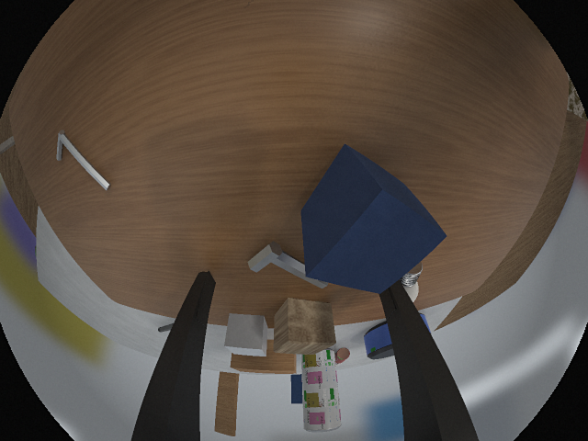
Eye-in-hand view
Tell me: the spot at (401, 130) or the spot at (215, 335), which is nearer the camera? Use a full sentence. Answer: Checking the spot at (401, 130) against the spot at (215, 335), the one with less depth is the spot at (401, 130).
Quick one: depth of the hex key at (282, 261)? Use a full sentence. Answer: The depth of the hex key at (282, 261) is 95 millimetres.
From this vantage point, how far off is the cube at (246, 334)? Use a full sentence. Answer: The depth of the cube at (246, 334) is 140 millimetres.
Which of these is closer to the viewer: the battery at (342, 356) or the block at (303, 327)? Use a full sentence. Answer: From the camera's viewpoint, the closer of the battery at (342, 356) and the block at (303, 327) is the block.
